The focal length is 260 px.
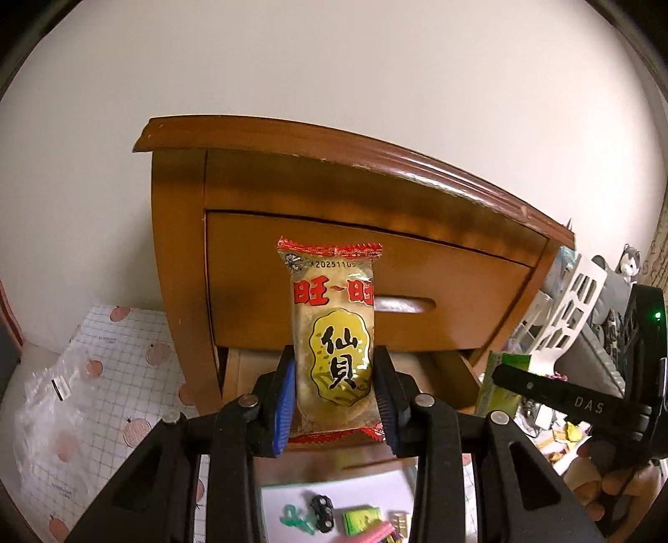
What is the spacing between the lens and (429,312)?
0.282 m

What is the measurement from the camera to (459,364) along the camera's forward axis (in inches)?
15.04

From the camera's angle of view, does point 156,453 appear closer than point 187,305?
Yes

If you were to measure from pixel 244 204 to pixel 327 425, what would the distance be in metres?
0.159

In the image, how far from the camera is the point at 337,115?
1.349 ft

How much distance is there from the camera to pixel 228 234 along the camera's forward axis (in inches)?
7.55

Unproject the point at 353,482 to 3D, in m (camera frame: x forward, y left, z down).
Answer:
(0.370, -0.039, 0.367)

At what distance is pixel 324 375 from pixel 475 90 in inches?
25.78

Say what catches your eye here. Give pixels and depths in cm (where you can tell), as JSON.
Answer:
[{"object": "yellow rice cracker packet", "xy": [332, 333], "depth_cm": 10.9}, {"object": "clear plastic bag", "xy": [49, 401]}, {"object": "wooden cabinet", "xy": [334, 201], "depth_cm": 19.2}, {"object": "tissue pack", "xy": [492, 399]}]

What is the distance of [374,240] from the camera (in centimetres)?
21.8

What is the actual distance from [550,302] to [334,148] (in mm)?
823

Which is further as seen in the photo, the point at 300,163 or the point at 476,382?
the point at 476,382

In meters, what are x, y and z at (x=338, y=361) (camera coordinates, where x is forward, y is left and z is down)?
(0.107, -0.003, 0.033)

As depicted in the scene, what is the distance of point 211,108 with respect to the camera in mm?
349

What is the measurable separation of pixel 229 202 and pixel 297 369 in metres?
0.136

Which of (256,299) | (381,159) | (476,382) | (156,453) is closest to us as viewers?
(156,453)

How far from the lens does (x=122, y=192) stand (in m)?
0.419

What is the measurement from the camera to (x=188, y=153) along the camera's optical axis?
0.480ft
